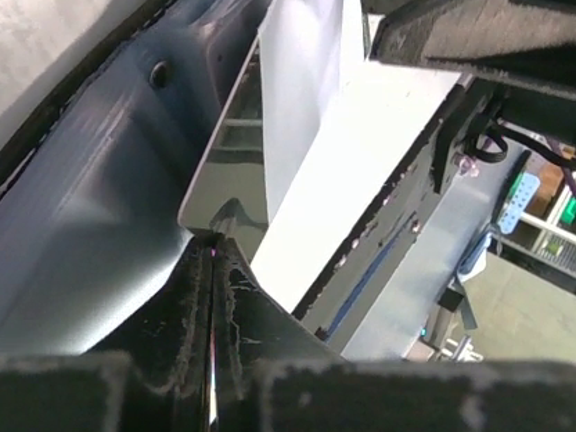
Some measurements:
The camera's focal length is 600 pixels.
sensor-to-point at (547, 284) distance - 425.2cm
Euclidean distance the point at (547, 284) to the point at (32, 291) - 451.8cm
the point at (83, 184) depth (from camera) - 11.9cm
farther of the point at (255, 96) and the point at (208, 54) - the point at (255, 96)
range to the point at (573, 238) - 395.4cm
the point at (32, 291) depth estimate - 12.0cm
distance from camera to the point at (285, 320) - 9.2cm
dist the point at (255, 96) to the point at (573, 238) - 420.1cm
